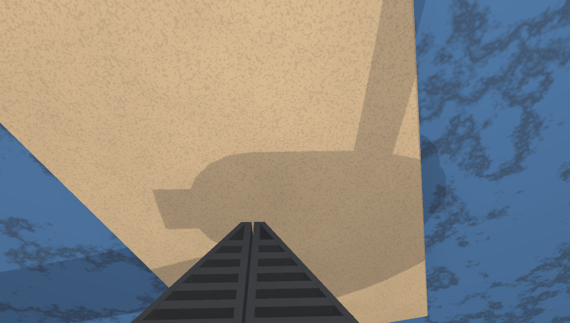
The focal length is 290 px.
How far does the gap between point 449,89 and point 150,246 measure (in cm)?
15.1

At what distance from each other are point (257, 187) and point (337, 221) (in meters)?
0.041

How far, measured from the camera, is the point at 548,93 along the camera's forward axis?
0.124 meters

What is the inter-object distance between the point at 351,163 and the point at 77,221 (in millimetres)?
152

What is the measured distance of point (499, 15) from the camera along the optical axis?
10.5 centimetres

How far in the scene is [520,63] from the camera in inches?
4.57

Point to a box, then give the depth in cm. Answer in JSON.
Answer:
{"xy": [232, 130], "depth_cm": 10.4}

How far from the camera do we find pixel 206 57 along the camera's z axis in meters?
0.088

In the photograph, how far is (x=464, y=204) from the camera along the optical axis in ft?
0.534

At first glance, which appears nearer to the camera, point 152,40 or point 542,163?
point 152,40

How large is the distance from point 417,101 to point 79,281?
0.752 feet

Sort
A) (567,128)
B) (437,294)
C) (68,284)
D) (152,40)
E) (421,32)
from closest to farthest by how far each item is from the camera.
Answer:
1. (152,40)
2. (421,32)
3. (567,128)
4. (68,284)
5. (437,294)

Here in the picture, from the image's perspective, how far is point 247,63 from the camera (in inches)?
3.54

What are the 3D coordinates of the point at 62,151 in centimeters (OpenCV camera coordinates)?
(-8.1, -0.4, 10.7)

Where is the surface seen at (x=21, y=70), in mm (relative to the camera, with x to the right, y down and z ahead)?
(-80, -28, 89)

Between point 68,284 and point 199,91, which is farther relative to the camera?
point 68,284

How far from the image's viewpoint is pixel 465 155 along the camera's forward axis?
0.142 metres

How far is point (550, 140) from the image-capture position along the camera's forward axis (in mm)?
139
